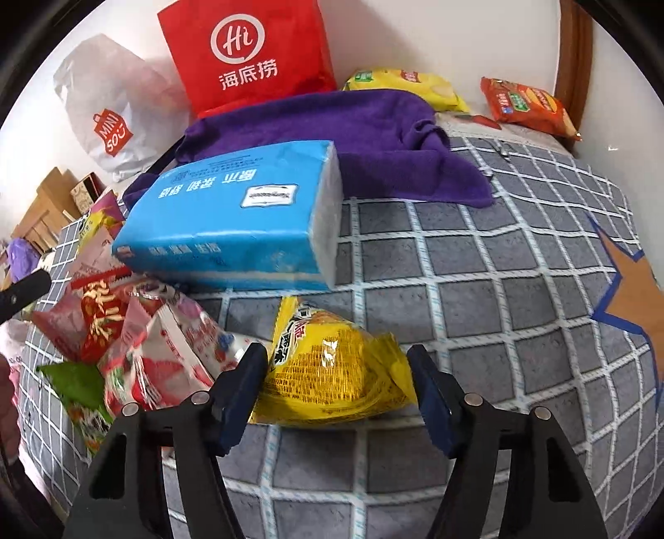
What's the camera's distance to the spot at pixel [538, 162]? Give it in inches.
Roughly 7.8in from the viewpoint.
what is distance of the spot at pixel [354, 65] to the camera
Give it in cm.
Approximately 32.6cm.
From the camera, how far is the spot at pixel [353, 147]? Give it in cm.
About 22.9cm from the camera.
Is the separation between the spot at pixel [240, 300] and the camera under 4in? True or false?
false
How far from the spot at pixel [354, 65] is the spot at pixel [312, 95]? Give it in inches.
Around 5.7in.
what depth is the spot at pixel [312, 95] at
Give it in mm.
283mm or so.
